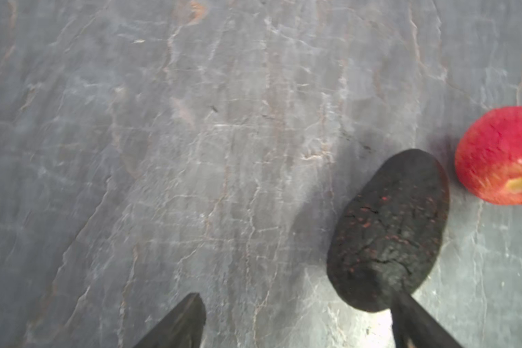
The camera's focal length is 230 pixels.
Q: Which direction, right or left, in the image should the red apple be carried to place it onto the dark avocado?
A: left
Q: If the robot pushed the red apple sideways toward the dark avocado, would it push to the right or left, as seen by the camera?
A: left
